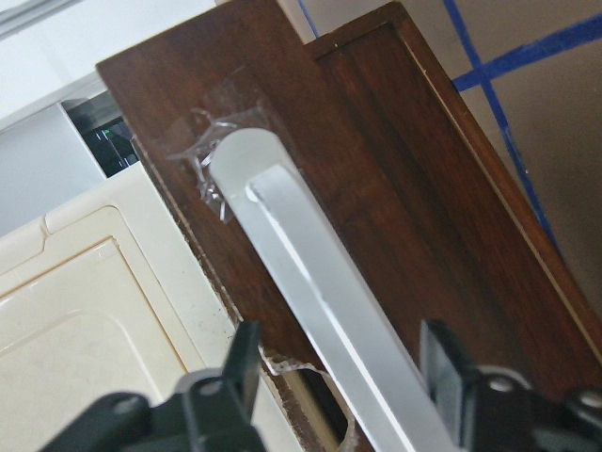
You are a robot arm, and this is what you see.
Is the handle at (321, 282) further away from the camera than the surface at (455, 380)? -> yes
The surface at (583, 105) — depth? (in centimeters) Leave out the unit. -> 21.5
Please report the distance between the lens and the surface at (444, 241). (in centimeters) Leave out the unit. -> 29.1
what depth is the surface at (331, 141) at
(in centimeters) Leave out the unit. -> 18.7
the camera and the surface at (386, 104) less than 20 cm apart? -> no
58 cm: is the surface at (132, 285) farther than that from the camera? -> no
